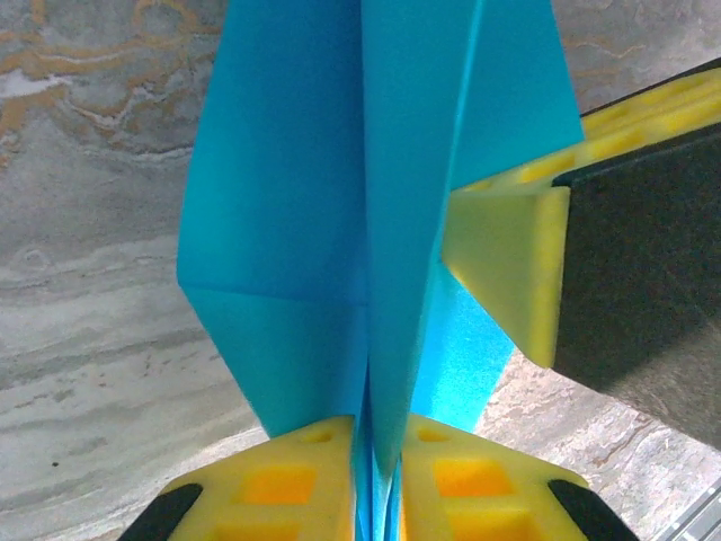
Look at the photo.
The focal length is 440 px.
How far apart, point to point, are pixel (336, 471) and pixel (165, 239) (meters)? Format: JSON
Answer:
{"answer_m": 0.052}
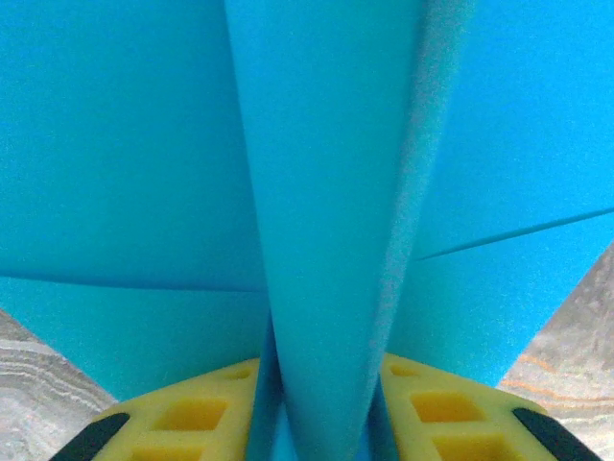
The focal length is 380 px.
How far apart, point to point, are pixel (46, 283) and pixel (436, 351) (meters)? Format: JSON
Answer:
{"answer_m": 0.089}
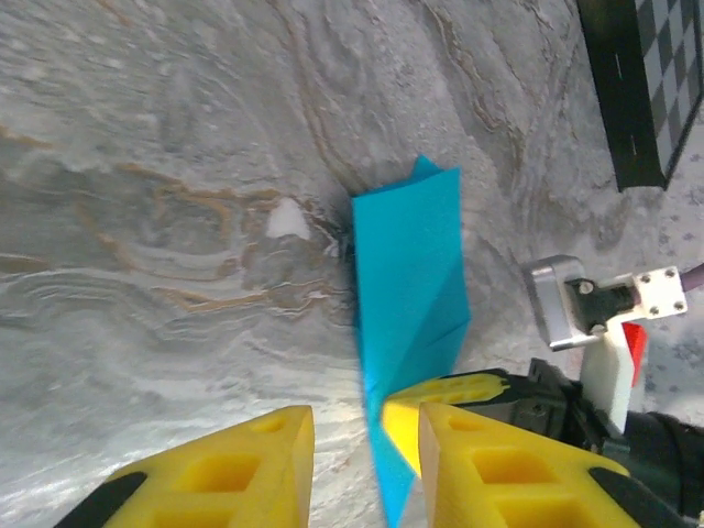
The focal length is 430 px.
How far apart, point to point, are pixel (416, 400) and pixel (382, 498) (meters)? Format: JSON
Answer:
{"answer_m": 0.068}
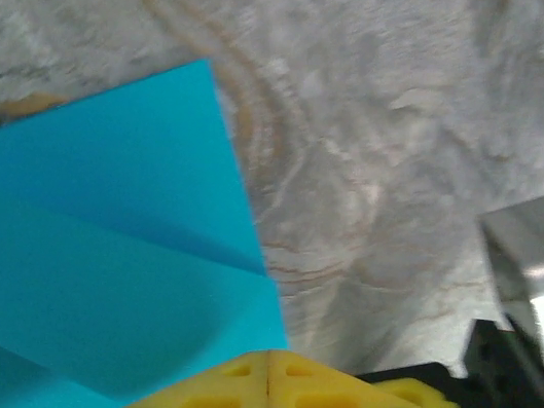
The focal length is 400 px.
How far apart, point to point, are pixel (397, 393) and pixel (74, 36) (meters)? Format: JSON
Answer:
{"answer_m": 0.144}
